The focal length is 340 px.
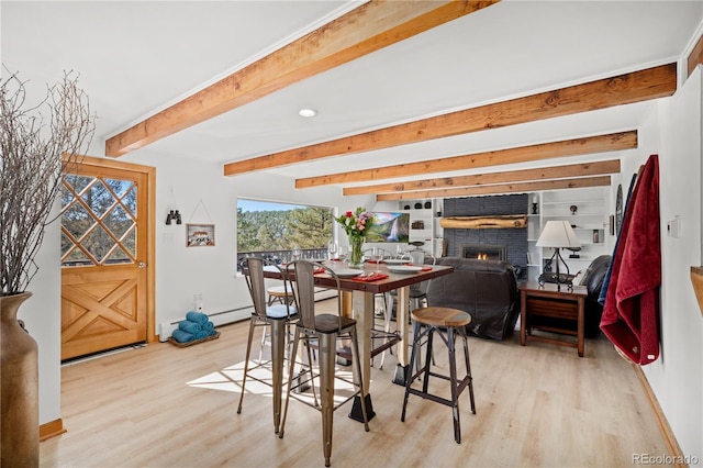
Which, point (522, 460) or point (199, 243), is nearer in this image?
point (522, 460)

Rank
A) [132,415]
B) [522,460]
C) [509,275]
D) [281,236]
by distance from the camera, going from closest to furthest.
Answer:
[522,460] → [132,415] → [509,275] → [281,236]

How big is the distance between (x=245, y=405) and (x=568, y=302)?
3.33m

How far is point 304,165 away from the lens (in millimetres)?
4910

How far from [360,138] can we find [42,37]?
2327mm

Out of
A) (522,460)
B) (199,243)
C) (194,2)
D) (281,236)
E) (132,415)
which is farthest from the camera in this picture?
(281,236)

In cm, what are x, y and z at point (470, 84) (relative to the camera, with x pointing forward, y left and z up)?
(224, -78, 99)

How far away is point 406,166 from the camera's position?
497 centimetres

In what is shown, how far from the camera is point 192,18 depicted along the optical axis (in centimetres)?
157

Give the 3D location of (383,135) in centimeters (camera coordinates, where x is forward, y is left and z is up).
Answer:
(318, -30, 92)

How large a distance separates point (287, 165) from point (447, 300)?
2.50m

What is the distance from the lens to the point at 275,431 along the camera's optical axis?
219cm

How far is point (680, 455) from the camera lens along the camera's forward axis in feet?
6.02

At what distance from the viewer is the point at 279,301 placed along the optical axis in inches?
164

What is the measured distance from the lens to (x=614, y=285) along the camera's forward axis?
2.40 m

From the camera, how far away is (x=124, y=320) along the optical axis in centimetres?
377

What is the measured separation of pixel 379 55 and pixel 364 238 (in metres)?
1.23

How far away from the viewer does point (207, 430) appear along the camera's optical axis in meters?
2.21

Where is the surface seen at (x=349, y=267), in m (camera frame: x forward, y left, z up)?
(2.62, 0.01, -0.26)

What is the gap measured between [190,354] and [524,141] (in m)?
4.16

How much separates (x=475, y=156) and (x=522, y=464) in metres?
3.30

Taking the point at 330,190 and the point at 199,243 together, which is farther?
the point at 330,190

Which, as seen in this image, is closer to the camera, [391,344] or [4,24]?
[4,24]
